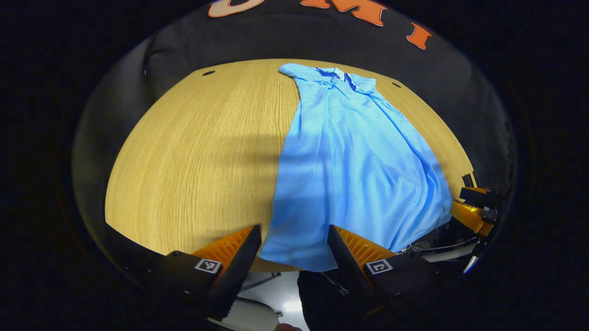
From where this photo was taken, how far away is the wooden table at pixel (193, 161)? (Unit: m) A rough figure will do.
0.18
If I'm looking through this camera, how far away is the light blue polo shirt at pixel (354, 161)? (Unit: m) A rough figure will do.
0.19
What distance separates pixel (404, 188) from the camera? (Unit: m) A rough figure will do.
0.17
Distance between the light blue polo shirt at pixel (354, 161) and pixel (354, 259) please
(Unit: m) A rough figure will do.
0.15
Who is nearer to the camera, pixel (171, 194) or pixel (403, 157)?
pixel (171, 194)
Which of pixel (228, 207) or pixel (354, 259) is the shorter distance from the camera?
pixel (354, 259)
